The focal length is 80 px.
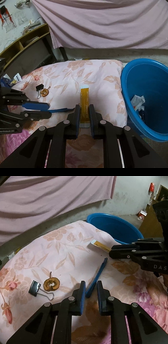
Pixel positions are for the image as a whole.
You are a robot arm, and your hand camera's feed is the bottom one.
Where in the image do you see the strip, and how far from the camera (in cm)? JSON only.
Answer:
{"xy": [100, 245], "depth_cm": 15.5}

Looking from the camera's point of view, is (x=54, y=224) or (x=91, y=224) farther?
(x=54, y=224)

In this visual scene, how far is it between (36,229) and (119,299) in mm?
1032

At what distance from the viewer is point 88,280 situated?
12.6 cm

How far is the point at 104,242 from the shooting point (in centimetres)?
16.8

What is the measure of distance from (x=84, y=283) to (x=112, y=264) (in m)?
0.065

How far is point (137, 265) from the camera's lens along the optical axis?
133 mm

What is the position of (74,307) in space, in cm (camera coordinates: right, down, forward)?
(-1.0, 4.5, 6.6)

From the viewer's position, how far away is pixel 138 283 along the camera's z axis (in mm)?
110

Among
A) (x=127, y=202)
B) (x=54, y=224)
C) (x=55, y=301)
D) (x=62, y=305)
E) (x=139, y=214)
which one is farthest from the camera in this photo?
(x=139, y=214)

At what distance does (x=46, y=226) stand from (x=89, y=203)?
2.032 feet

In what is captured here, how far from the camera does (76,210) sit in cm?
92.6

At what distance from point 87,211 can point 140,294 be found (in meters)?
1.222

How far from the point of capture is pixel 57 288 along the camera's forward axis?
0.383ft

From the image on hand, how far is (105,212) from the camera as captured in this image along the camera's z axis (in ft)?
4.034

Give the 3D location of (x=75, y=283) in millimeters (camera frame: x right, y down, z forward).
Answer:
(-15, 38, 123)

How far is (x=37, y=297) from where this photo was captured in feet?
0.335

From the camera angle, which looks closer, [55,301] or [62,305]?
[62,305]
